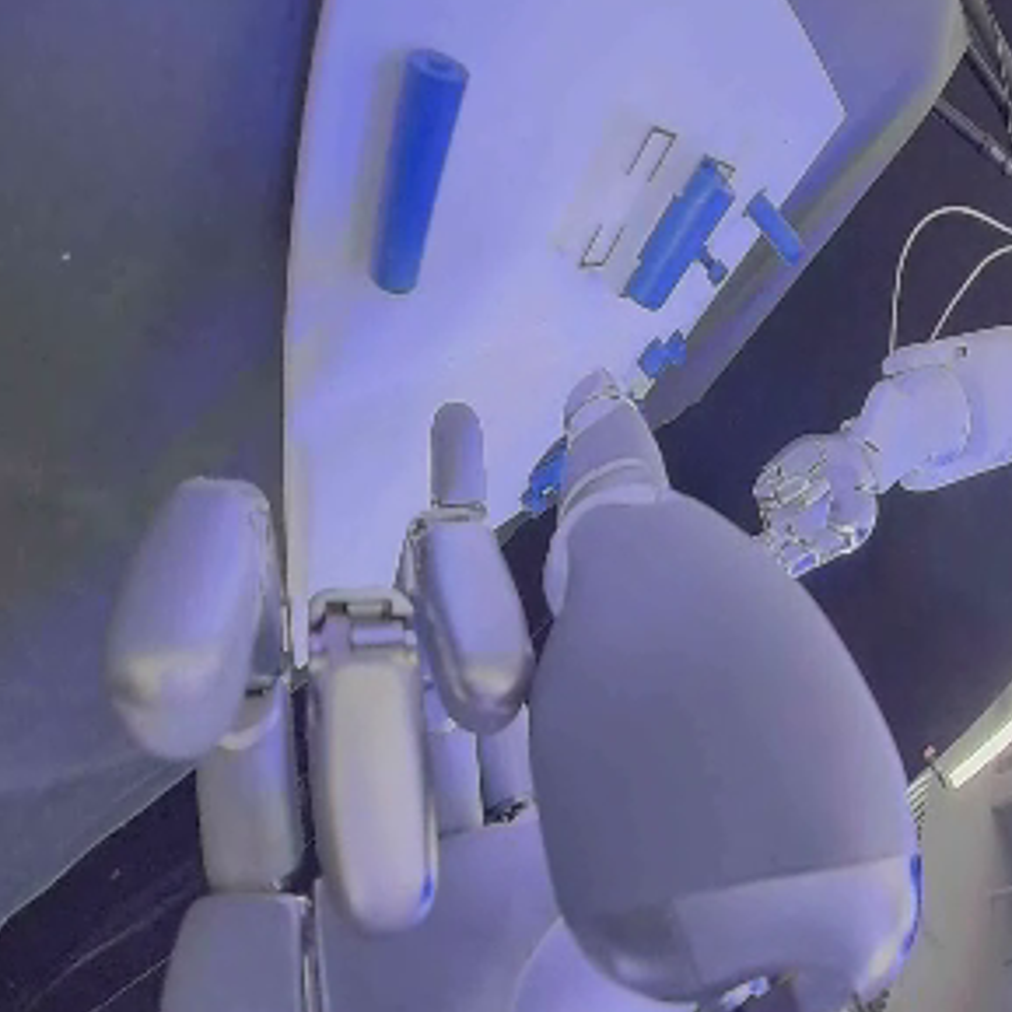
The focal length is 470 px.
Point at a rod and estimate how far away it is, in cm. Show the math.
Pixel: (418, 166)
Endpoints: (385, 292), (438, 52)
Size in the image = sqrt((438 - 385)^2 + (292 - 52)^2) = 246 px
Physical size ≈ 5.0 cm
Distance = focal length * physical size / size in the image = 470 * 5.0 / 246 = 9.6 cm
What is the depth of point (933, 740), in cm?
91.0
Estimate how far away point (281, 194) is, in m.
0.09
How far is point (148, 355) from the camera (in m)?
0.09
